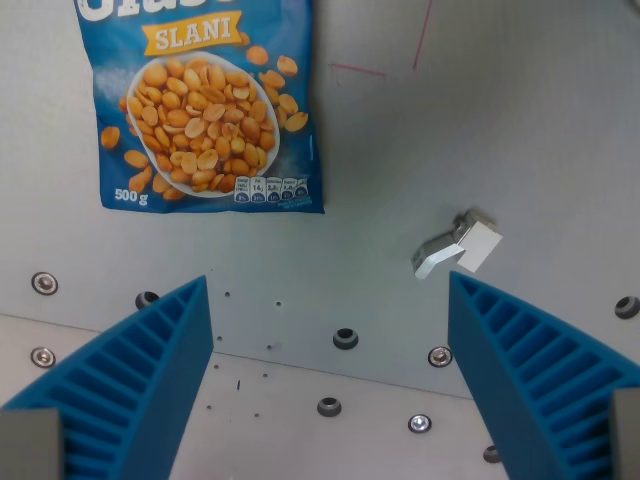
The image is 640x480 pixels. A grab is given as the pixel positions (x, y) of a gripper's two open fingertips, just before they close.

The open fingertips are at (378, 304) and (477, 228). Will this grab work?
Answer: No

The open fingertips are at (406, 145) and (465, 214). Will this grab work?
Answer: No

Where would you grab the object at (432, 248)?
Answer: [[438, 202], [475, 283]]

